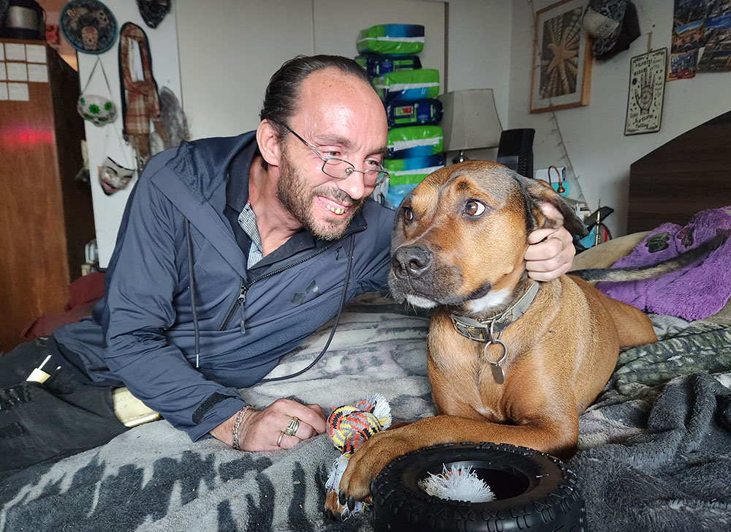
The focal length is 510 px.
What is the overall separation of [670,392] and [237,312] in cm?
146

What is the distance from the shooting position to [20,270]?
171 inches

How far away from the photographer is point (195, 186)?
72.0 inches

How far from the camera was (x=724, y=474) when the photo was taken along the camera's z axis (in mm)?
1149

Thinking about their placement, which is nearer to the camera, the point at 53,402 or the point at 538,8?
the point at 53,402

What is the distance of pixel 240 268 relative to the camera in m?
1.87

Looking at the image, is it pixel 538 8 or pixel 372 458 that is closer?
pixel 372 458

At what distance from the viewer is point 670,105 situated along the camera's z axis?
3842 mm

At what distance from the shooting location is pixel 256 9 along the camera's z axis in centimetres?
546

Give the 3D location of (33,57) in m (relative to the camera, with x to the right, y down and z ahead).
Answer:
(-2.72, -1.71, 4.22)

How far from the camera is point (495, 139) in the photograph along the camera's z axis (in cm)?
545

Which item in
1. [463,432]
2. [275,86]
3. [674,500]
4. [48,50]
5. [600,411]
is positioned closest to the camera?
[674,500]

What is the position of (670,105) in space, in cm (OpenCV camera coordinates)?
(228, -120, 384)

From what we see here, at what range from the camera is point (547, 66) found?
5.34 metres

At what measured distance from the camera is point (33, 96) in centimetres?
427

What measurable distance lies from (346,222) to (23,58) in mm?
3826

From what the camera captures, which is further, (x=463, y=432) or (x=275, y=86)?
(x=275, y=86)

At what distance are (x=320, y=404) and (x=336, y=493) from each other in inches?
27.1

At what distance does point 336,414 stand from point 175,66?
192 inches

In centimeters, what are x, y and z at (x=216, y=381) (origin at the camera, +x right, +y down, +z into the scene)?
(-59, 46, 205)

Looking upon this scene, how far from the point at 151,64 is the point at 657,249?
15.8ft

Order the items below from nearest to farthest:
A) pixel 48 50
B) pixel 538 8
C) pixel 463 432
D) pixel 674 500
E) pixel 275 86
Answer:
pixel 674 500 < pixel 463 432 < pixel 275 86 < pixel 48 50 < pixel 538 8

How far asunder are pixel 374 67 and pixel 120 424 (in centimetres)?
471
